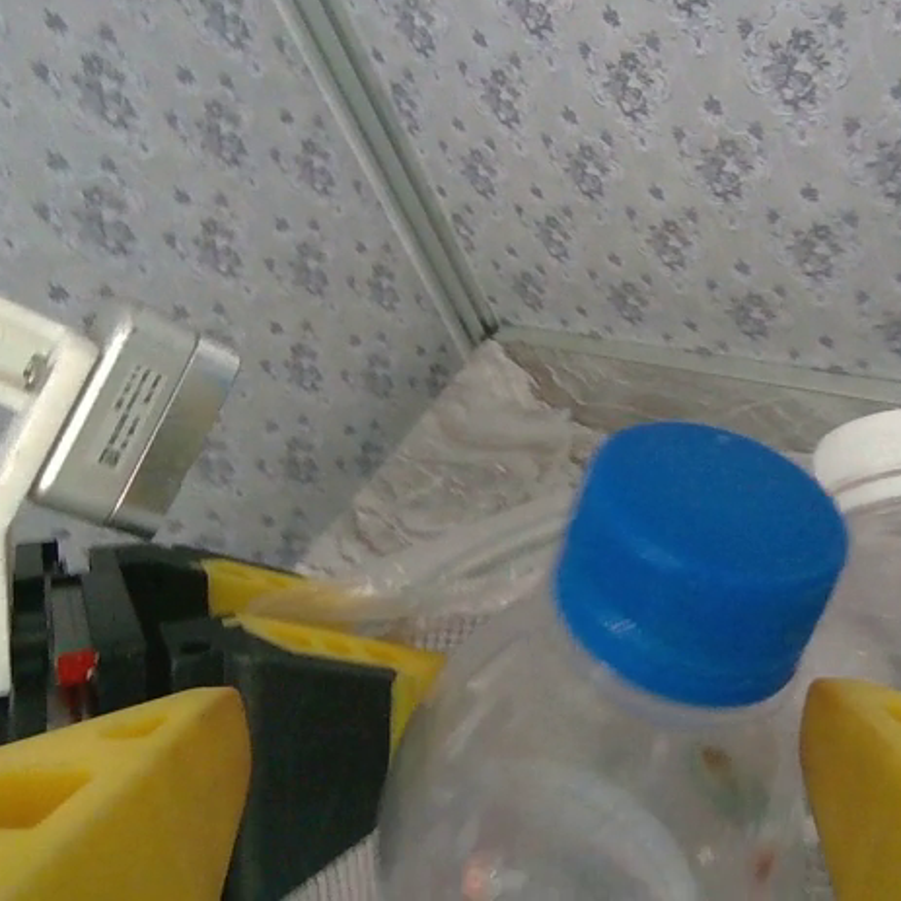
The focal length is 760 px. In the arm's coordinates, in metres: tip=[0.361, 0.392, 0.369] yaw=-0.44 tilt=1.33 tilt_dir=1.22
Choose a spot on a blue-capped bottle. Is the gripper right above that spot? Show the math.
Blue-capped bottle: pixel (699, 561)
Where the gripper would land: below the picture
Error right in the picture ≈ 0.026 m
Error up in the picture ≈ 0.000 m
Picture right, in the arm's axes = (cos(yaw), sin(yaw)) = (cos(-0.44), sin(-0.44)) = (0.905, -0.426)
Picture up, in the arm's axes = (-sin(yaw), cos(yaw)) = (0.426, 0.905)
Move = error right × picture right + error up × picture up = 0.026 × (0.905, -0.426) + 0.000 × (0.426, 0.905) = (0.024, -0.011) m
New position = tip + move = (0.361, 0.392) + (0.024, -0.011) = (0.385, 0.381) m
Length of the move = √(0.024² + (-0.011)²) = 0.026 m
Lined up (within 0.02 m)? 0.026 ≥ 0.02, so no
